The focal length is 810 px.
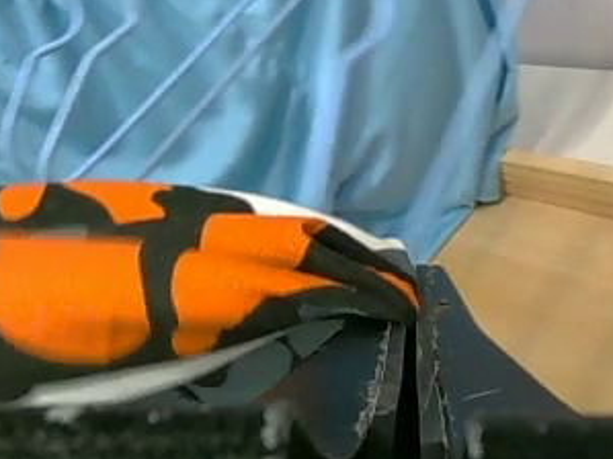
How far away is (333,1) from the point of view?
0.56 meters

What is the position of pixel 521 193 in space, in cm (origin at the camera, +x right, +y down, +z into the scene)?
(19.4, -3.3, 69.0)

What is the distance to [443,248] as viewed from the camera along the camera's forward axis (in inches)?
28.01

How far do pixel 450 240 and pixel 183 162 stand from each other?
24.6 centimetres

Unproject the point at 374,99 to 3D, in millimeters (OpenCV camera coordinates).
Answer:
(55, -102, 610)

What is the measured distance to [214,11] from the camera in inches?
22.46

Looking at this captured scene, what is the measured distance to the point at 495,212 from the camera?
0.71 metres

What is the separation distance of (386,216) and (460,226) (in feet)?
0.24

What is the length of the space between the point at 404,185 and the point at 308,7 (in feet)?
0.58

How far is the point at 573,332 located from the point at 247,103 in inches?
11.80

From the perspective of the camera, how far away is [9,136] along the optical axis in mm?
603

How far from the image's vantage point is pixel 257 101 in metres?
0.60

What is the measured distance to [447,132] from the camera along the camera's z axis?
64.0 centimetres

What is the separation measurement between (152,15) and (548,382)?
38.3 cm

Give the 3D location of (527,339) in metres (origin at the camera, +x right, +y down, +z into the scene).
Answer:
(0.171, 0.083, 0.595)

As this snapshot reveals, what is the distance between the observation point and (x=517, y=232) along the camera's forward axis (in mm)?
675

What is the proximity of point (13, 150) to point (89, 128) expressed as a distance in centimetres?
5.7

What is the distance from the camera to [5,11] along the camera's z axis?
55.2cm
